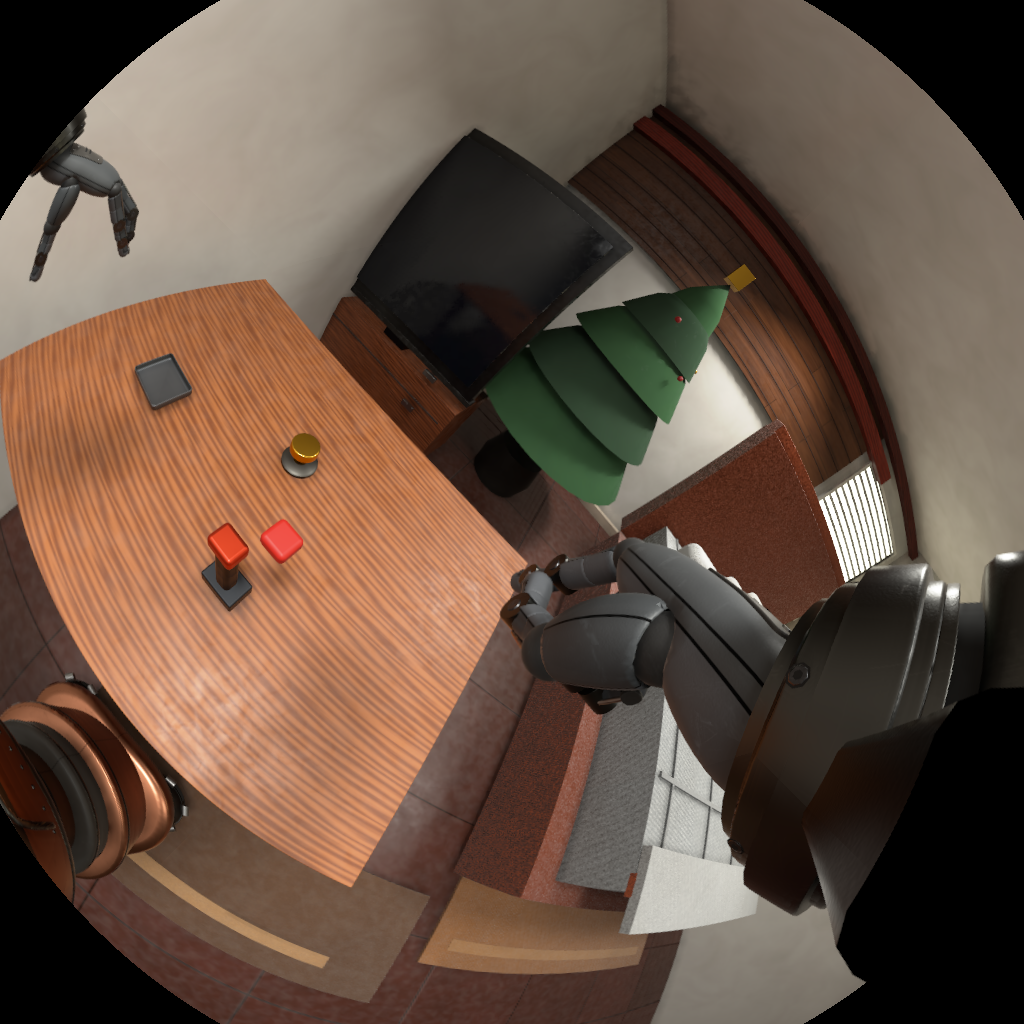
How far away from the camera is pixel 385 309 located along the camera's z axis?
5.122ft

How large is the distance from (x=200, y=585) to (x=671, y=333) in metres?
1.960

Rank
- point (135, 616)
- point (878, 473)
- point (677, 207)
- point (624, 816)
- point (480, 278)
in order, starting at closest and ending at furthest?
1. point (135, 616)
2. point (624, 816)
3. point (480, 278)
4. point (677, 207)
5. point (878, 473)

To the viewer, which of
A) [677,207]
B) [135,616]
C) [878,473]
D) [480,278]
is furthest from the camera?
[878,473]

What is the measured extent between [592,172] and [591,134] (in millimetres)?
415

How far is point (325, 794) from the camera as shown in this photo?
0.391m

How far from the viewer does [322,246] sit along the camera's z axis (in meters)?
1.099

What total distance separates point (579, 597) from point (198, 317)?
226.6cm

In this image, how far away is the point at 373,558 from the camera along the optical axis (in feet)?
2.328

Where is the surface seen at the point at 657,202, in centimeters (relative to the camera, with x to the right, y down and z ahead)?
(106.5, -226.6, 174.4)

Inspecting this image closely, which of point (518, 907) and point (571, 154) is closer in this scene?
point (518, 907)

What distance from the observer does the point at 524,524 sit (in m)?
2.484

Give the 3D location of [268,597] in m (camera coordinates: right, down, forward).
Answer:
(-0.428, 0.150, 0.511)

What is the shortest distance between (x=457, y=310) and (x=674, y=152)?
7.119 feet

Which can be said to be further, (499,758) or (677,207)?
(677,207)

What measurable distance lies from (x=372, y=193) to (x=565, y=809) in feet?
8.478

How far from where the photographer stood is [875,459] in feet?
6.207

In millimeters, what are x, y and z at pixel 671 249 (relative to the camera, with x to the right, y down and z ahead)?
(1169, -1924, 1920)

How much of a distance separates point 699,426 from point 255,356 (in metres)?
2.935

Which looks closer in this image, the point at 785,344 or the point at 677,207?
the point at 677,207

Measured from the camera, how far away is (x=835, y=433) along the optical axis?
6.753 ft

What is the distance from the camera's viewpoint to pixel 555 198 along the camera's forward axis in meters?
1.052

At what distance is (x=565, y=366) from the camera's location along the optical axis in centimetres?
162.7
